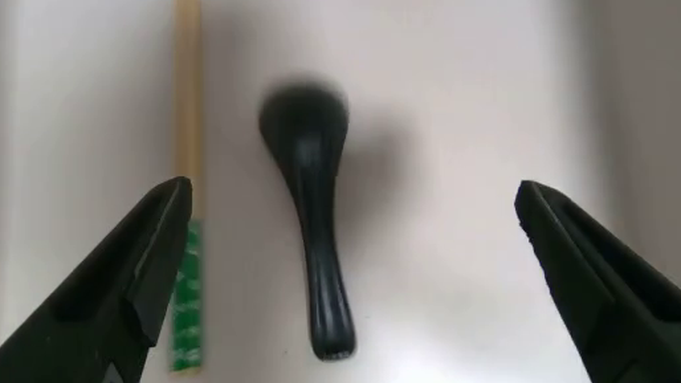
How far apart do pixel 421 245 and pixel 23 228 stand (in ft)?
0.697

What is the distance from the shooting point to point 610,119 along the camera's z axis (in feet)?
0.791

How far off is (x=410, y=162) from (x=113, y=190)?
164mm

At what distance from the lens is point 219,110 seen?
0.244m

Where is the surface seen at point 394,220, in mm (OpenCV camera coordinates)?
(29, 16, 240)

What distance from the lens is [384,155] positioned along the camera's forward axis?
0.247m

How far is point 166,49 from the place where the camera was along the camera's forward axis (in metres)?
0.243

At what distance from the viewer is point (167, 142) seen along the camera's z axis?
0.239 m

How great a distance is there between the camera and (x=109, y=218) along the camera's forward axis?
0.224 m

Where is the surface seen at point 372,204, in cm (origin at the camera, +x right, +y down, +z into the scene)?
(1.7, 0.7, 24.0)

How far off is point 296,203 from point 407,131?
0.255ft

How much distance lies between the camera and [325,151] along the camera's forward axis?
228 mm

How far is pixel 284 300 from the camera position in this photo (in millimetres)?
225

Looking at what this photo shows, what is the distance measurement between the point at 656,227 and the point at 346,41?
187 millimetres

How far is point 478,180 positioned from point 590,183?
6.0 centimetres

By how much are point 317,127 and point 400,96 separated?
0.057 meters

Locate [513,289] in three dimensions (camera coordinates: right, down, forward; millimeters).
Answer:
(93, 53, 235)

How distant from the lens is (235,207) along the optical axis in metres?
0.233
